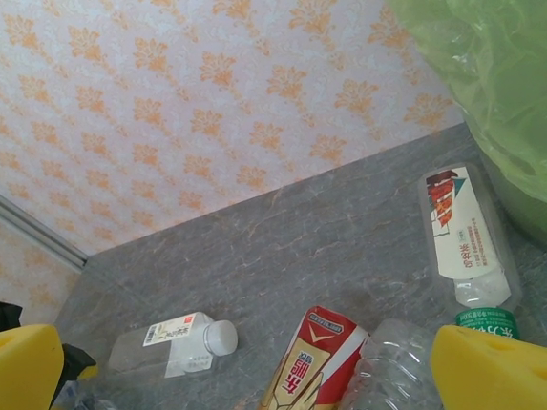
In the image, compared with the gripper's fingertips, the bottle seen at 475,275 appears higher.
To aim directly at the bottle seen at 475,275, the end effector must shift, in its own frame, down.
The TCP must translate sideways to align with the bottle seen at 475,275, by 0.182 metres right.
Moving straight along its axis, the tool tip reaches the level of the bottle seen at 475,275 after 0.170 metres.
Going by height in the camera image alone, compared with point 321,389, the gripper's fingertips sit higher.
